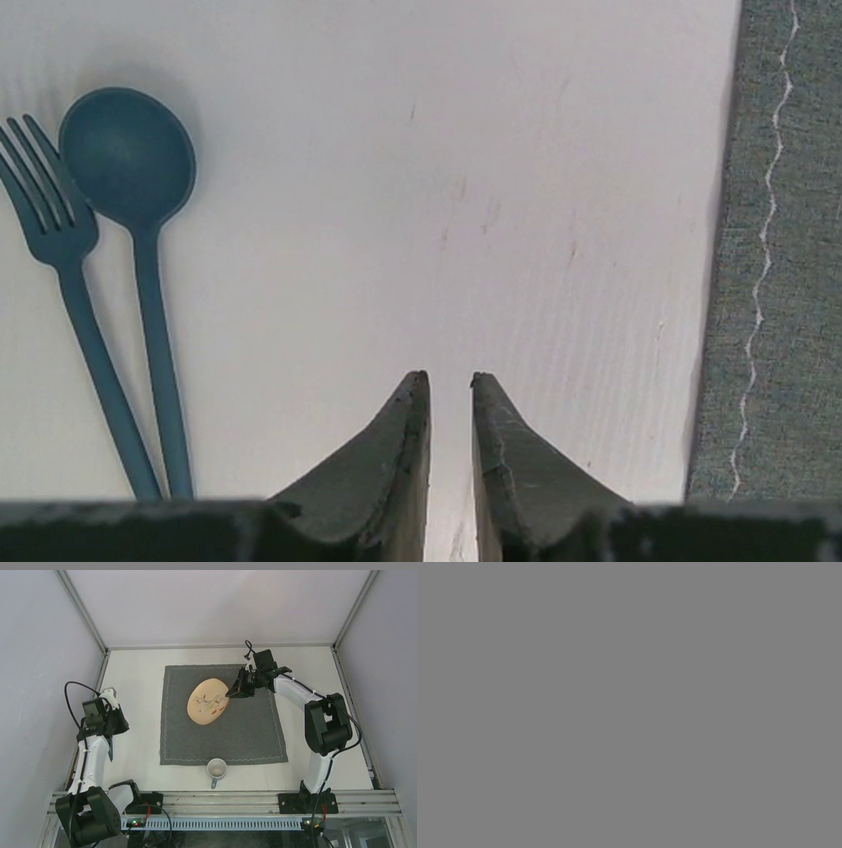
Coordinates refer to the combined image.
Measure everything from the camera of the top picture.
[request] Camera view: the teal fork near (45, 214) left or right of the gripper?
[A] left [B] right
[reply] [A]
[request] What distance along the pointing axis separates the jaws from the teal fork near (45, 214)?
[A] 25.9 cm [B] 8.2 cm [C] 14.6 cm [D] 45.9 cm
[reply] [B]
